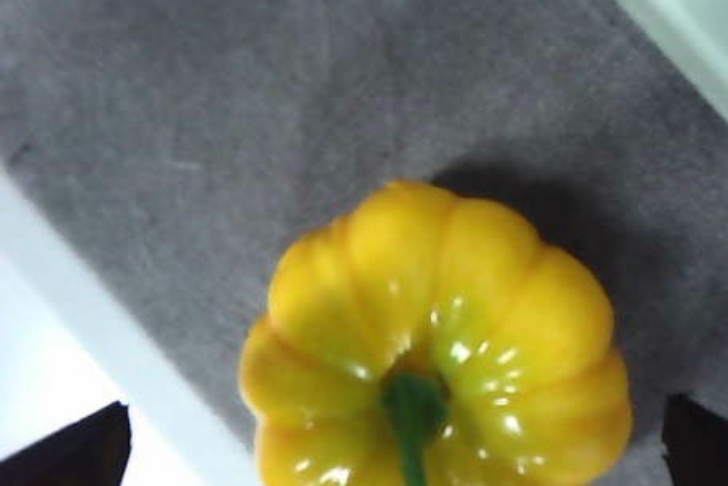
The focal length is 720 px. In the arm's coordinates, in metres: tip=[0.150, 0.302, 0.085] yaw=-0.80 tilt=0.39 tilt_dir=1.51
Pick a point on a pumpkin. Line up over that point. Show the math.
Pumpkin: pixel (431, 379)
Going straight down, the gripper lands at: (412, 409)
Offset right in the image ≈ 0.003 m
Offset up in the image ≈ 0.004 m
Image right, in the arm's axes = (cos(yaw), sin(yaw)) = (cos(-0.80), sin(-0.80)) = (0.697, -0.717)
Image up, in the arm's axes = (-sin(yaw), cos(yaw)) = (0.717, 0.697)
Move = offset right · image right + offset up · image up = 0.003 · (0.697, -0.717) + 0.004 · (0.717, 0.697) = (0.005, 0.001) m
Target = tip + move = (0.150, 0.302) + (0.005, 0.001) = (0.155, 0.303) m
Distance to move = √(0.005² + 0.001²) = 0.005 m
Lined up to begin with (within 0.02 m)? 0.005 < 0.02, so yes
